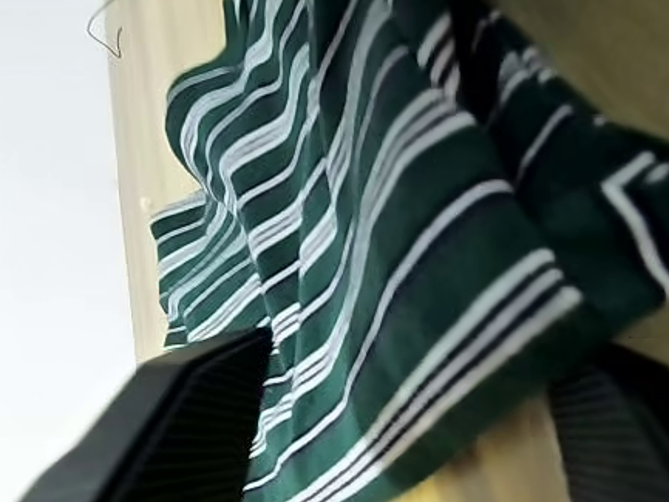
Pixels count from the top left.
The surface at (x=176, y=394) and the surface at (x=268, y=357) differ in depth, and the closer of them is the surface at (x=176, y=394).
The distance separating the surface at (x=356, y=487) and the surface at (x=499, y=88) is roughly 113mm.
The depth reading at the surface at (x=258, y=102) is 221mm.
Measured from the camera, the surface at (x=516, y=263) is 84mm away.
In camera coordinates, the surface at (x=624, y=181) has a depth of 78mm.
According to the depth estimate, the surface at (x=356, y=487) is 133mm from the camera.
